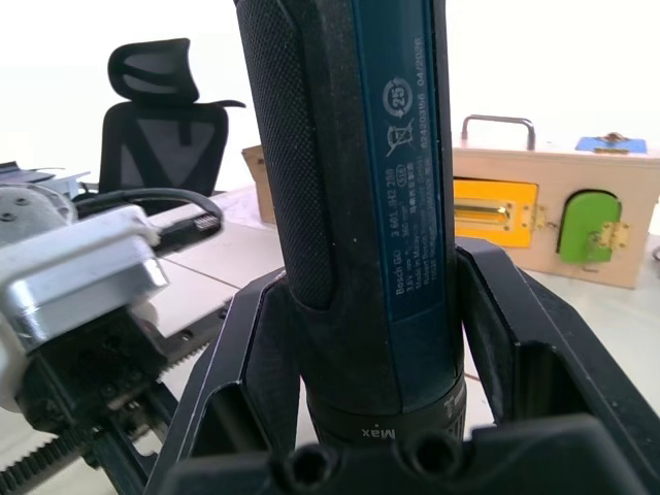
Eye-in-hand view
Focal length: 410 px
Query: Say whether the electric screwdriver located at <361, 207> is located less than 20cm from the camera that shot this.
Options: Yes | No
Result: Yes
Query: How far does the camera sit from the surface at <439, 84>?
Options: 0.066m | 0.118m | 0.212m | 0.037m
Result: 0.066m
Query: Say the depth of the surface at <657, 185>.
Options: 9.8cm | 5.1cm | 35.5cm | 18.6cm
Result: 35.5cm
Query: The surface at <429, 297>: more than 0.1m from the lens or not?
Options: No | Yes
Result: No
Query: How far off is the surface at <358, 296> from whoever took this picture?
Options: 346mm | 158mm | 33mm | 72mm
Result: 72mm
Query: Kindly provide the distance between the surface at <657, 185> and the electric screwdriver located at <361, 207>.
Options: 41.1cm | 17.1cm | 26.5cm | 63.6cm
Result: 41.1cm
